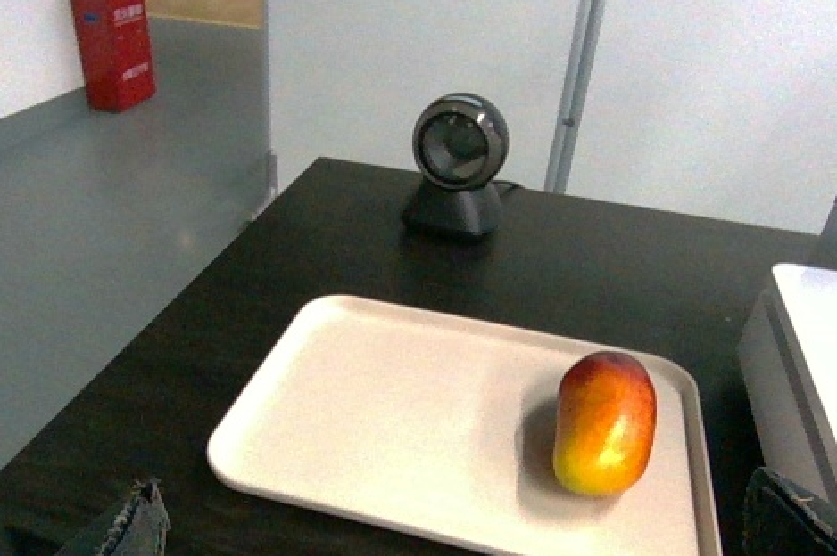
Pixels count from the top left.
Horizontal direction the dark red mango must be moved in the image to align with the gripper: left.
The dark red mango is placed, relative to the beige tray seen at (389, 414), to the right in this shot.
